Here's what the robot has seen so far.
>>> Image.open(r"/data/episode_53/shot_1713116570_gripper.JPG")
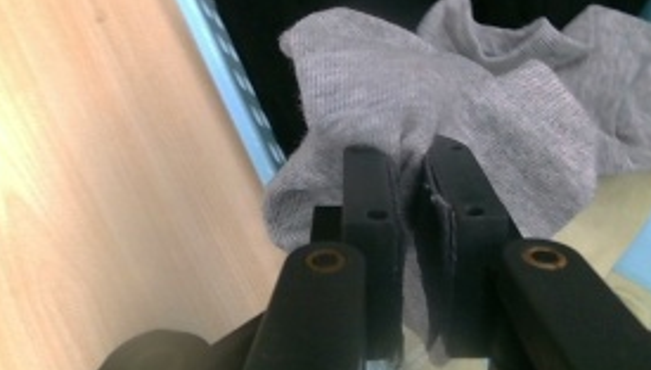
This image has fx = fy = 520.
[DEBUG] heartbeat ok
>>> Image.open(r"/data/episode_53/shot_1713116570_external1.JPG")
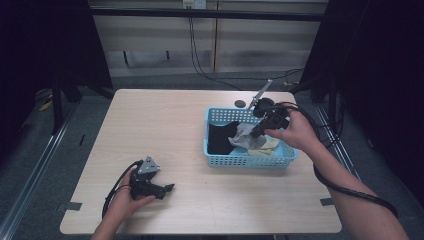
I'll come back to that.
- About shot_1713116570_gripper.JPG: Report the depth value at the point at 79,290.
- Approx. 26.7 centimetres.
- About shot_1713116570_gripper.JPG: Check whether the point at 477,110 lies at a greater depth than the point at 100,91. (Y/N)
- N.
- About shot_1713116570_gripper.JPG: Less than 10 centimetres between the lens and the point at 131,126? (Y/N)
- N.
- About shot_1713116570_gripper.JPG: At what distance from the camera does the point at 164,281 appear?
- Approx. 26.5 centimetres.
